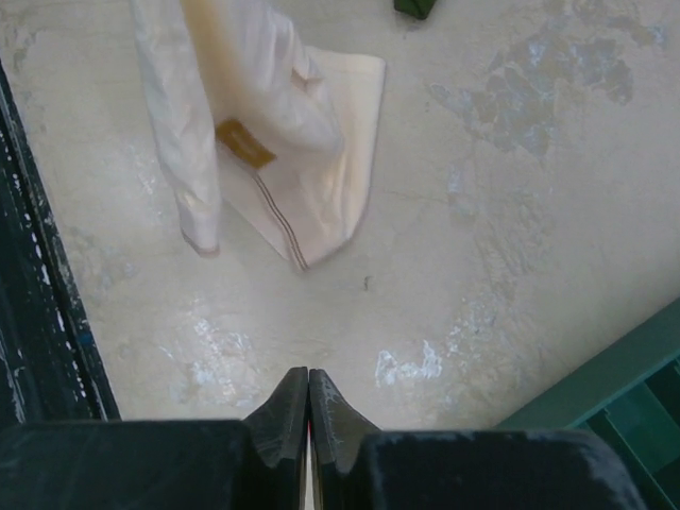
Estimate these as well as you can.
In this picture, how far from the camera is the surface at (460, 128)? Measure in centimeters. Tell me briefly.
The surface at (460, 128) lies at roughly 41.1 cm from the camera.

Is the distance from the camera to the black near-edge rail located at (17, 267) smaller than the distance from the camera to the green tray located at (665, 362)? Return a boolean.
False

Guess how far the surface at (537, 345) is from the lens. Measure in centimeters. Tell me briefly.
The estimated depth of the surface at (537, 345) from the camera is 40.7 cm.

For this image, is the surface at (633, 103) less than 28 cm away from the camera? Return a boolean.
False

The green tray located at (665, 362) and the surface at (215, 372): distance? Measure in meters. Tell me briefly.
Going straight from the green tray located at (665, 362) to the surface at (215, 372) covers 0.348 m.

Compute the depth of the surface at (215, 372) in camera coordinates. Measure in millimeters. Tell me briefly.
The surface at (215, 372) sits 412 mm from the camera.

